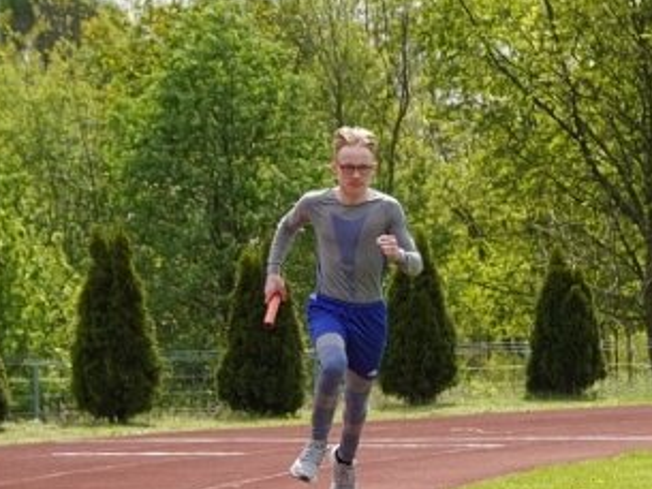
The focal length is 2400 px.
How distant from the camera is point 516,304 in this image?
56.5 meters

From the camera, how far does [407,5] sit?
203 feet

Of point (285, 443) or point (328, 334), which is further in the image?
point (285, 443)

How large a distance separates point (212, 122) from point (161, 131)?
4.00 feet

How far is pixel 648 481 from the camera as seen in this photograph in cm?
1865

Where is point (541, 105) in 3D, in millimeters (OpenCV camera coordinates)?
(4480, -2883, 49640)

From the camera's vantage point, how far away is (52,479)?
21.6m

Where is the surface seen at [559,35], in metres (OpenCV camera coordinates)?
(4.73, -4.25, 48.55)

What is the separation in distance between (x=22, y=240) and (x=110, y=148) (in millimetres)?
13897

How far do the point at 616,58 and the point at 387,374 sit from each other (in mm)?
13233

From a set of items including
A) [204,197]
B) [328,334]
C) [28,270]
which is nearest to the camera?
[328,334]

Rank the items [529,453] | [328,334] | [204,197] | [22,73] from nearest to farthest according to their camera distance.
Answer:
[328,334], [529,453], [204,197], [22,73]

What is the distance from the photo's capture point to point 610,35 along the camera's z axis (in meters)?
47.6

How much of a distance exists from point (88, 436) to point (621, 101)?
21473 mm

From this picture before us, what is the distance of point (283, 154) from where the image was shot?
184 ft

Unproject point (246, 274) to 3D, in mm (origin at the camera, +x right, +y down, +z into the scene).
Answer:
(-1173, 444, 35651)

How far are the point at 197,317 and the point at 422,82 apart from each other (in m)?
8.18

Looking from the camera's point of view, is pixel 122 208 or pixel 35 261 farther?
pixel 122 208

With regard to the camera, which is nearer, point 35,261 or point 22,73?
point 35,261

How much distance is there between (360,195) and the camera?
1580 cm

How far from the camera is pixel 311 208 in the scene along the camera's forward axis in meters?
15.8

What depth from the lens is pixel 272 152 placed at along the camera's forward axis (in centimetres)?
5625

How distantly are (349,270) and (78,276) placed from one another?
38344mm
